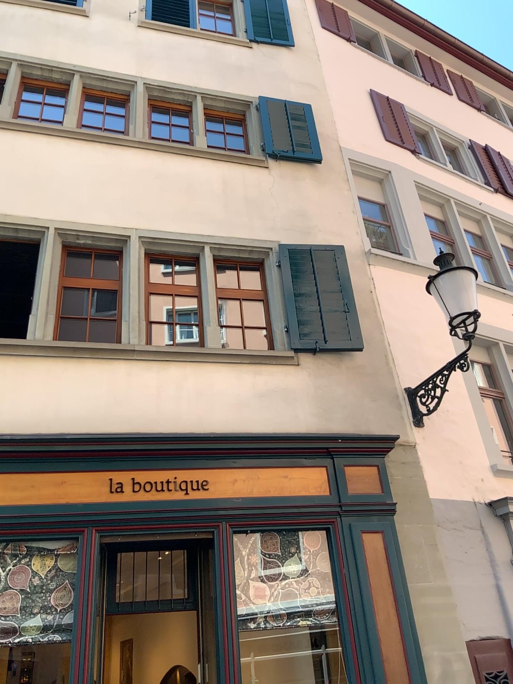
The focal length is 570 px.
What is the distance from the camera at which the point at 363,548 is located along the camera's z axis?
185 inches

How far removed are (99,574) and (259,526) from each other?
51.2 inches

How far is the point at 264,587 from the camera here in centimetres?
459

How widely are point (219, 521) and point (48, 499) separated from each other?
134 centimetres

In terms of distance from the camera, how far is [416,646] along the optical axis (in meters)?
4.41

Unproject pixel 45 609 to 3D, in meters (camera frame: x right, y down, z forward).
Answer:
(-1.55, 1.97, 4.18)

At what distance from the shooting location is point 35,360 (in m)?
4.96

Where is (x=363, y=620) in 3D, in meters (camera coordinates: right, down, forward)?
(0.82, 2.17, 4.43)

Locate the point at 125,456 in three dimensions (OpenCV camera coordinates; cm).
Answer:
(-109, 96, 471)

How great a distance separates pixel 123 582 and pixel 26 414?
156cm

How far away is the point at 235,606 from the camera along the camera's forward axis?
4.36 m

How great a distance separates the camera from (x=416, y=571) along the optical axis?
481cm

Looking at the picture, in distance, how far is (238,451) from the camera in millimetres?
4969

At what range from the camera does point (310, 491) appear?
16.2 ft

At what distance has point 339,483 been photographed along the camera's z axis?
4.97 m
